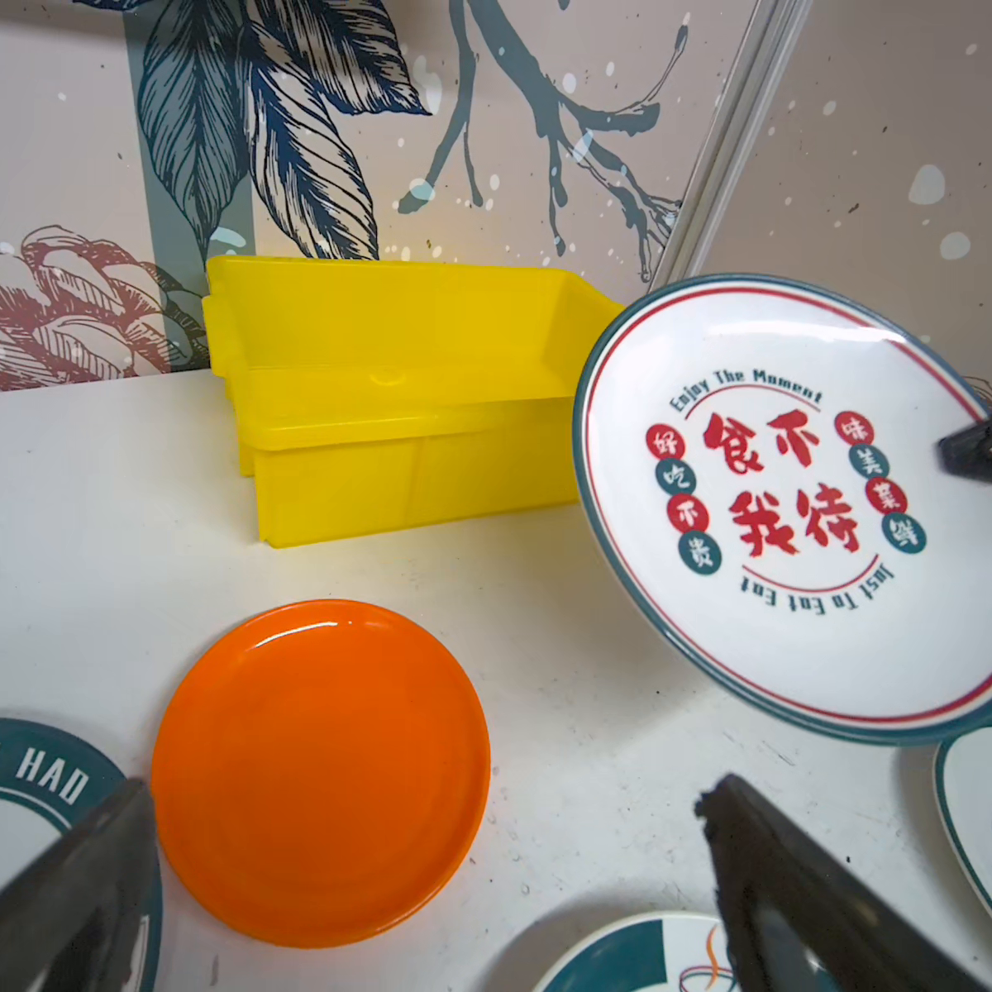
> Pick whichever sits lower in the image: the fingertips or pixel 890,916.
In the image, pixel 890,916 appears lower than the fingertips.
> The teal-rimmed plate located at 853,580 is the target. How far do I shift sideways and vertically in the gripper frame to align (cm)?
The alignment correction needed for the teal-rimmed plate located at 853,580 in the end effector's frame is 17.5 centimeters right and 4.8 centimeters down.
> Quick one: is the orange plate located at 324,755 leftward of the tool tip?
yep
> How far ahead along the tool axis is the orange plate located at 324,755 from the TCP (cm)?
Ignoring sideways offset, the orange plate located at 324,755 is ahead of the fingertips along the tool axis by 12.0 centimeters.
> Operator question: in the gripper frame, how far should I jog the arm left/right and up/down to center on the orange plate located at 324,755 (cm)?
To line the gripper up with the orange plate located at 324,755 in its own frame, it should move 4.9 centimeters left and 14.0 centimeters down.
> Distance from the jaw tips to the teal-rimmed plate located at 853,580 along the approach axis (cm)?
Counting only the direction the gripper points, the teal-rimmed plate located at 853,580 is ahead of the jaw tips by 12.5 centimeters.
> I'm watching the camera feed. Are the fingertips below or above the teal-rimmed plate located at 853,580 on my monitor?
In the image, the fingertips are below the teal-rimmed plate located at 853,580.
